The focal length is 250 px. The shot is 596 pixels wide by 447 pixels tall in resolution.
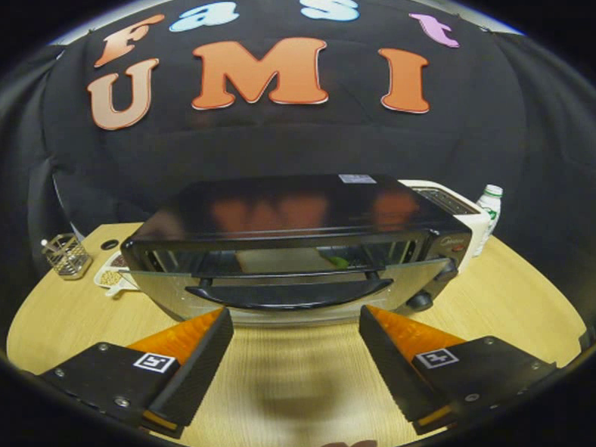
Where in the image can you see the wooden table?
(523, 287)

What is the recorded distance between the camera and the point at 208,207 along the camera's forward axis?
29.1 cm

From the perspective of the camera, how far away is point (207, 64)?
0.56 metres

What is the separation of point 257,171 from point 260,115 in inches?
7.89

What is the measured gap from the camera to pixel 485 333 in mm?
277

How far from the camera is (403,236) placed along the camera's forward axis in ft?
0.74

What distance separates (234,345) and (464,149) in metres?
0.92

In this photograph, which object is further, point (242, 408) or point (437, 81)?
point (437, 81)

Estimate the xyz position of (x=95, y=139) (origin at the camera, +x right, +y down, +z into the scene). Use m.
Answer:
(-0.776, -0.377, 0.657)

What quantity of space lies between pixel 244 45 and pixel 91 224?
1036mm

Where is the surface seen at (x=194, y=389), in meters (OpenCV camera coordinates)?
(-0.043, 0.078, 0.073)

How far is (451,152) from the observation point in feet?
2.29

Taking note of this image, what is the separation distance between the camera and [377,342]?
11.4cm

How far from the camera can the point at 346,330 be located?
1.063 feet

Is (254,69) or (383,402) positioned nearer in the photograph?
(383,402)

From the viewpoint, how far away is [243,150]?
2.345 ft

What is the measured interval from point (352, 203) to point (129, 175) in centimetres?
83.9

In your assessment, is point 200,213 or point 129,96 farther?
point 129,96
